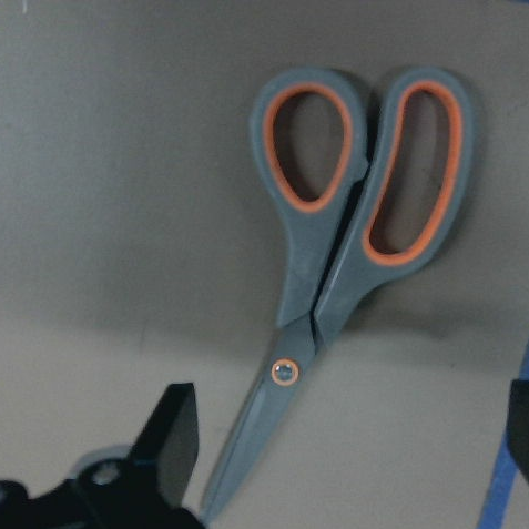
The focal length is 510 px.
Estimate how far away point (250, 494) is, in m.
0.21
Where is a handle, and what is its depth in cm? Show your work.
Position in the image: (364, 266)
Endpoints: (360, 198), (450, 228)
Size in pixels = sqrt((450 - 360)**2 + (228 - 198)**2) = 95 px
True size ~ 3.3 cm
Distance from the camera = focal length * true size / size in pixels = 510 * 3.3 / 95 = 17.7 cm
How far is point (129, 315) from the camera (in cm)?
19.8
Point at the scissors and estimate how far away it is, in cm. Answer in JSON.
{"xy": [332, 271], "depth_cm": 18.6}
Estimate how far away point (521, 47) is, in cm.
17.4
